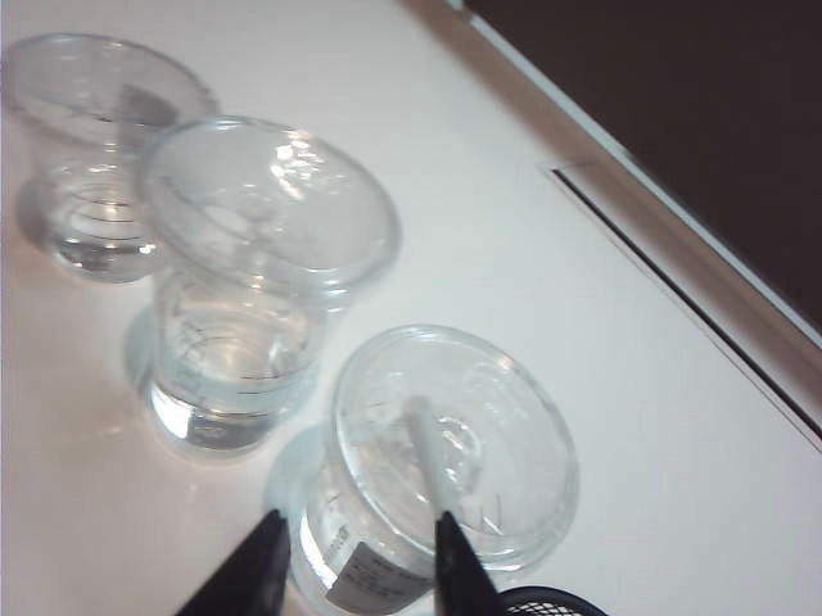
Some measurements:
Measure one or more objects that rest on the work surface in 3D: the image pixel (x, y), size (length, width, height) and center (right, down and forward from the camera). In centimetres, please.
1. clear glass cup: [266, 231]; [8.9, 7.8, 15.0]; [-7.5, 0.8, 25.8] cm

